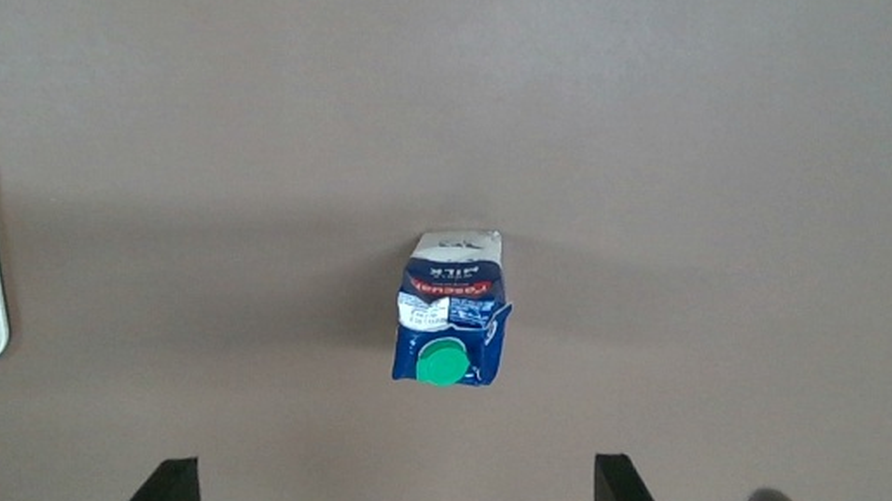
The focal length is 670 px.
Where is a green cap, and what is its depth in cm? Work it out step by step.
Pixel: (443, 360)
Edge pixels: (418, 356), (469, 366)
Apparent size = sqrt((469 - 418)**2 + (366 - 356)**2) = 52 px
Actual size ~ 3.4 cm
Depth = focal length * actual size / apparent size = 670 * 3.4 / 52 = 43.8 cm
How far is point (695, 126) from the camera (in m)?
0.593
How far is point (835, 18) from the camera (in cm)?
57.0
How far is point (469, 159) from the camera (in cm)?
60.8
